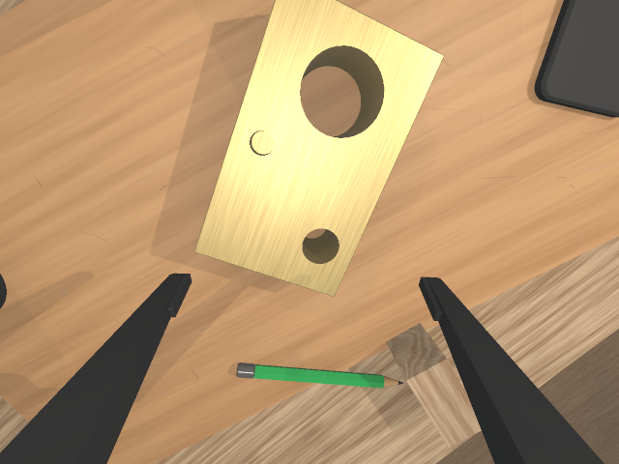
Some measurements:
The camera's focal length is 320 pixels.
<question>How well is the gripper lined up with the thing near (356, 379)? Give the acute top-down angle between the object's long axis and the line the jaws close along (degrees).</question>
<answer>9 deg</answer>
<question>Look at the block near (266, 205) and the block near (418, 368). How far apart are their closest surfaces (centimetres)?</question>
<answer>7.8cm</answer>
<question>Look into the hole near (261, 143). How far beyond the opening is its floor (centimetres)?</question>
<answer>1.2cm</answer>
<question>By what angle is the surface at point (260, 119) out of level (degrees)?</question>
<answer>0 deg</answer>
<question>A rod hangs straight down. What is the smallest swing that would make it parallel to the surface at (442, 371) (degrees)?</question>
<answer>90 deg</answer>
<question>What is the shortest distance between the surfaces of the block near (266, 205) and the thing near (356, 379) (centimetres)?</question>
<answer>7.9cm</answer>
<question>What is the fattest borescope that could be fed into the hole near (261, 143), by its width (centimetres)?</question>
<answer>1.1cm</answer>
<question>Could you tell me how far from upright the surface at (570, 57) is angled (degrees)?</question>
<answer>90 deg</answer>
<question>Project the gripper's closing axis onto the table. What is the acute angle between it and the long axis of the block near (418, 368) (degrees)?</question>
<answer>58 deg</answer>
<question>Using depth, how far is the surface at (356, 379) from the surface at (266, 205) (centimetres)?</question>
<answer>15.4cm</answer>
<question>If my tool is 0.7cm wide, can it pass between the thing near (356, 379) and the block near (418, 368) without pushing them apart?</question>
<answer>Nope</answer>
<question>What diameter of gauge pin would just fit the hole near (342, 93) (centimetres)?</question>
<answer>3.8cm</answer>
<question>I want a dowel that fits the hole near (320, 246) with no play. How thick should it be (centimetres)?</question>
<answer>1.9cm</answer>
